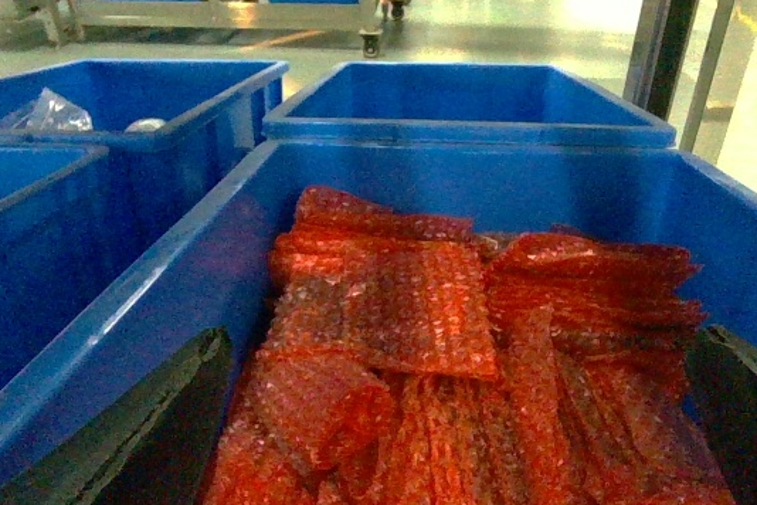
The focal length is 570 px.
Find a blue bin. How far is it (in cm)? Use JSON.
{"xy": [367, 102], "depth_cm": 90.6}
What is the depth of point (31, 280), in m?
0.371
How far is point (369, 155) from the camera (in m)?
0.479
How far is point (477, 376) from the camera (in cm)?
31.2
